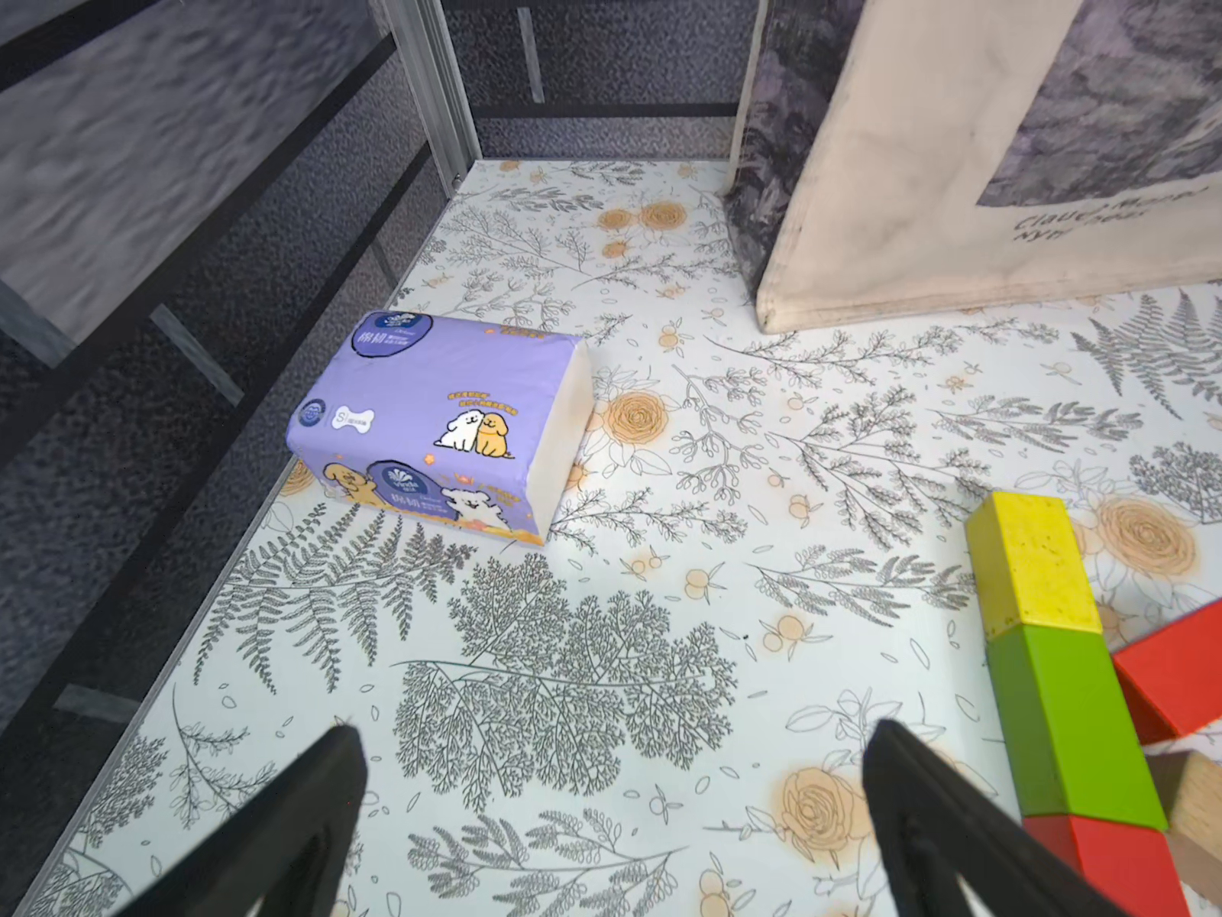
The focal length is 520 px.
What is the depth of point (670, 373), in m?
0.335
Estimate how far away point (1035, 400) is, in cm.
29.8
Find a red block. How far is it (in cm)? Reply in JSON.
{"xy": [1197, 670], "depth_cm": 19.1}
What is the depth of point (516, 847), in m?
0.206
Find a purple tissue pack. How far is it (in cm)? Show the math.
Pixel: (438, 425)
Edge pixels: (417, 515), (462, 319)
Size in the image = √((462 - 417)² + (515 - 319)²) = 201 px
Physical size ≈ 10.2 cm
Depth = focal length × physical size / size in the image = 520 × 10.2 / 201 = 26.4 cm
